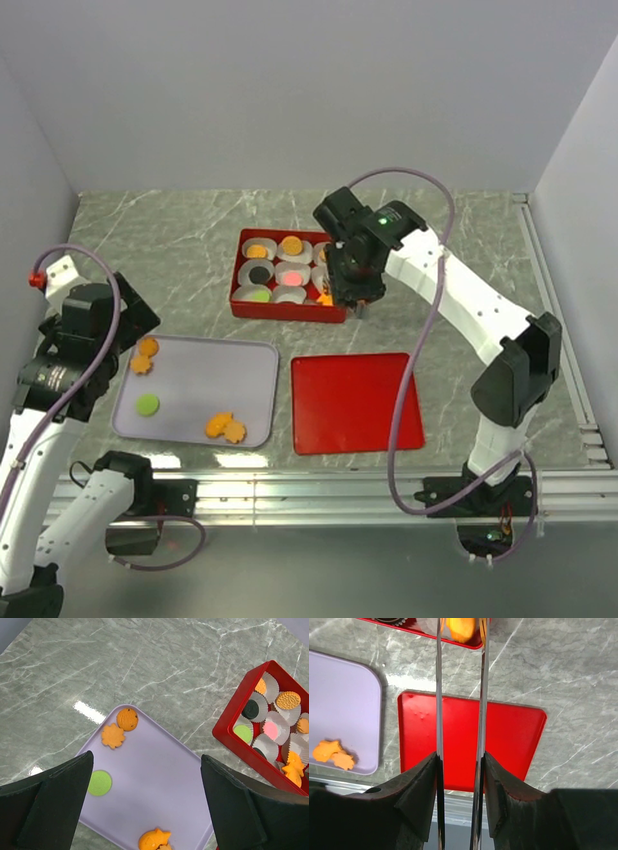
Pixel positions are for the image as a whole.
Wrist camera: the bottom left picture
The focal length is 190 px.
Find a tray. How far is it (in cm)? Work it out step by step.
Pixel: (159, 783)
Edges: (109, 840), (184, 745)
Span in the image = √((184 − 109)² + (840 − 745)²) = 121 px
Physical span ≈ 22.5 cm
Distance from the camera = focal length × physical span / span in the image = 190 × 22.5 / 121 = 35.3 cm
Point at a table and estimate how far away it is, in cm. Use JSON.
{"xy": [159, 661], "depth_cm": 39.6}
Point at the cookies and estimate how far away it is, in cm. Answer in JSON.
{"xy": [113, 735], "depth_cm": 34.4}
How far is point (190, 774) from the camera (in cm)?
38.9
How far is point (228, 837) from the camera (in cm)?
9.4
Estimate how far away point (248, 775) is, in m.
0.433
